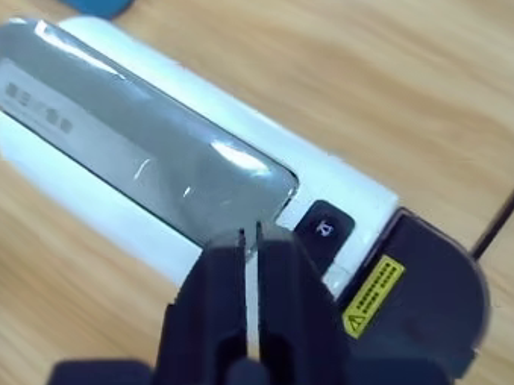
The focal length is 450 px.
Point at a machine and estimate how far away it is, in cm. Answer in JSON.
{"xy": [144, 170], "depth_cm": 20.3}
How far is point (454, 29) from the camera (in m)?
0.417
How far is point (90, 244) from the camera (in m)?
0.438
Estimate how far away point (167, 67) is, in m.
0.225
